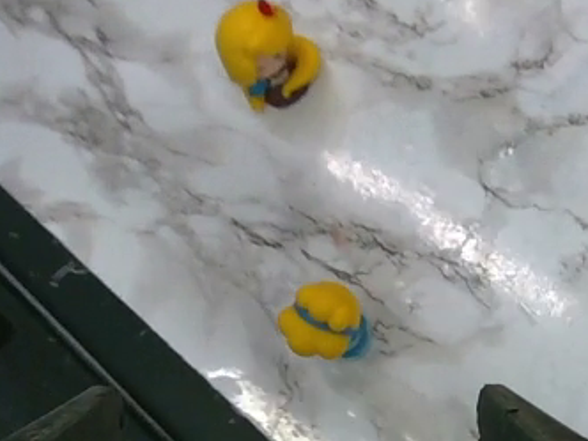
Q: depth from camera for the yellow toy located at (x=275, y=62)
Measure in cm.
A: About 31.1 centimetres.
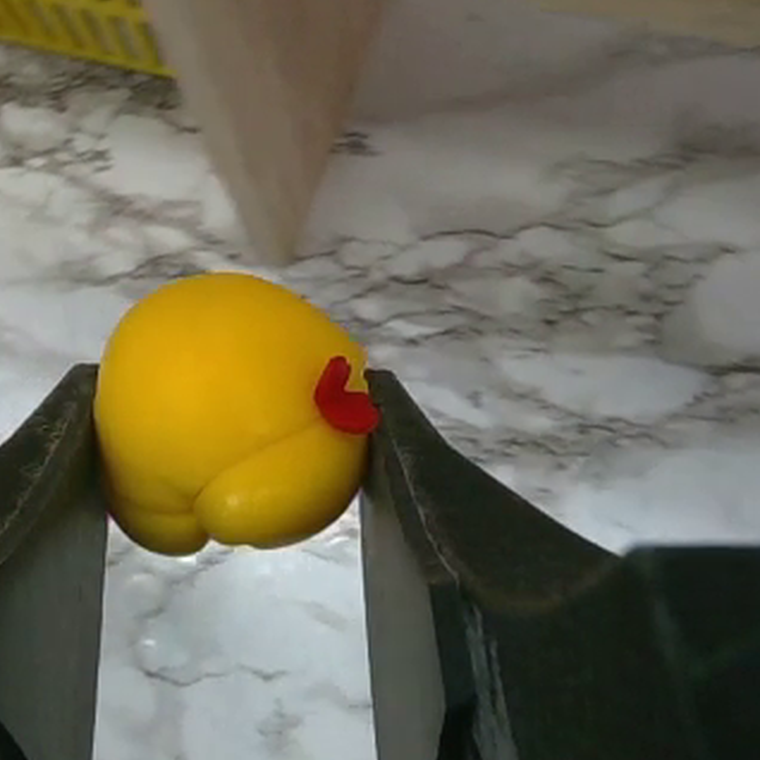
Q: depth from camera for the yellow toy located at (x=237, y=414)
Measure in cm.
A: About 11.7 centimetres.
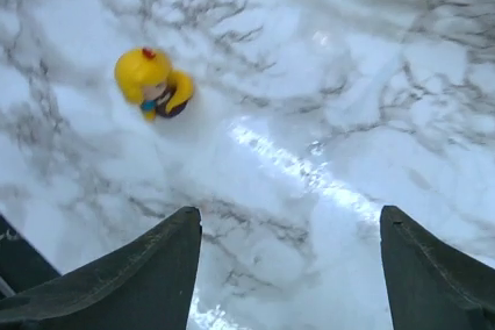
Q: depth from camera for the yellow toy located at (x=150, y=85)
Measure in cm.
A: About 27.8 centimetres.
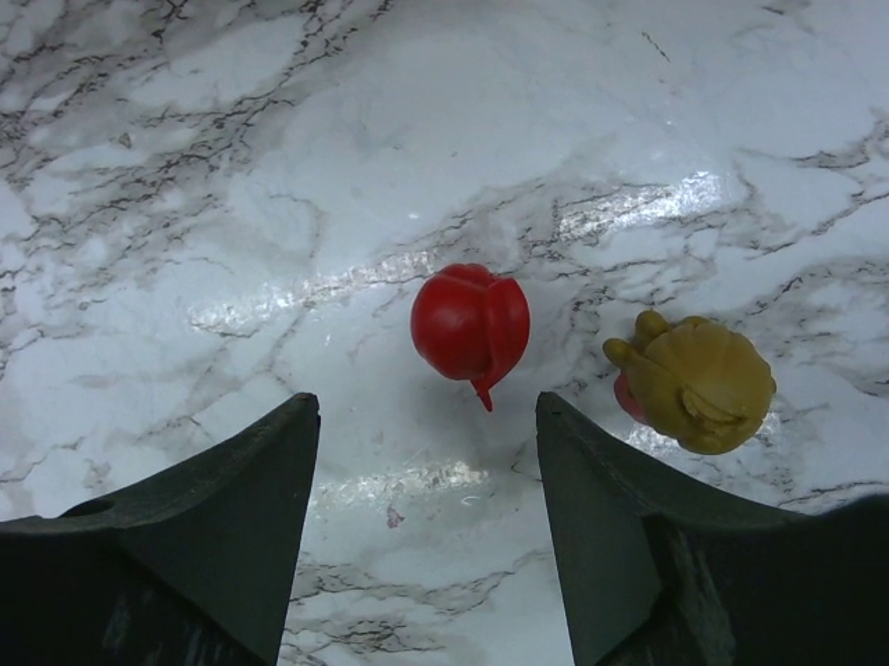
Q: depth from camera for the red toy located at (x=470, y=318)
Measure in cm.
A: About 14.7 centimetres.
